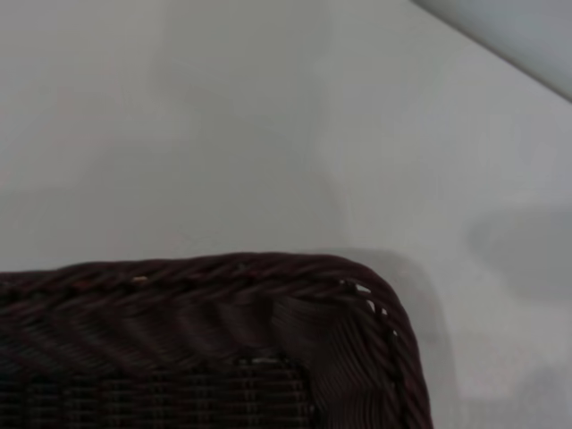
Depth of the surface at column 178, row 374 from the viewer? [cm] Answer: Approximately 32.7 cm.
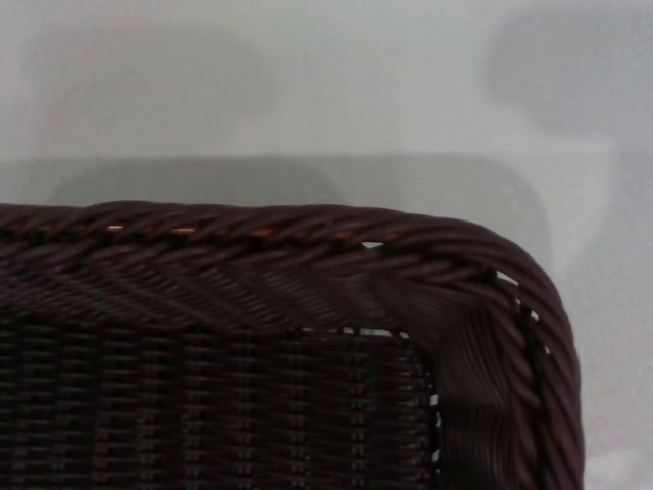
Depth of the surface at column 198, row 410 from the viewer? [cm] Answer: Approximately 25.9 cm.
